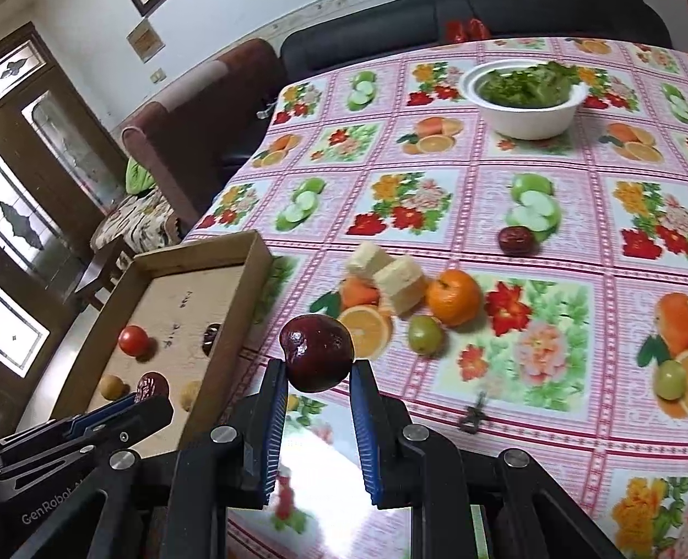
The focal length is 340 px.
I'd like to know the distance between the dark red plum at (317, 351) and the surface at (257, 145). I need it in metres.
1.390 m

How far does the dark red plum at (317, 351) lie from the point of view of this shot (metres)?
0.116 m

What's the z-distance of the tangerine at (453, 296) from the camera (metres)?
0.200 m

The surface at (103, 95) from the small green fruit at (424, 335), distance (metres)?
3.505 m

